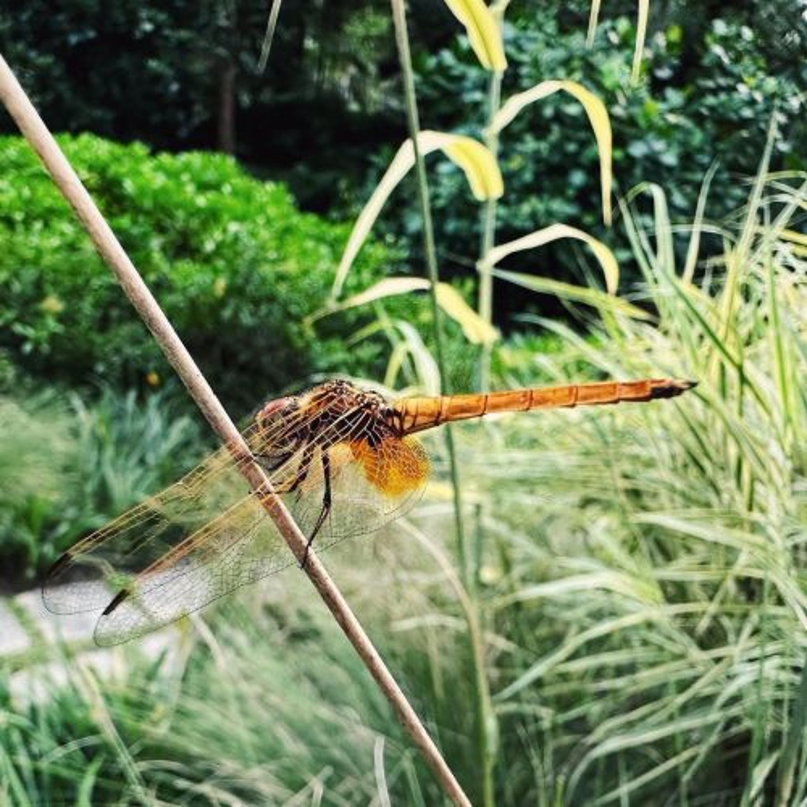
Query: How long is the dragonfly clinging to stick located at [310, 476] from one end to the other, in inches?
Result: 2.5 inches.
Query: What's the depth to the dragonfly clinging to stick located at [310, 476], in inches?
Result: 6.3 inches.
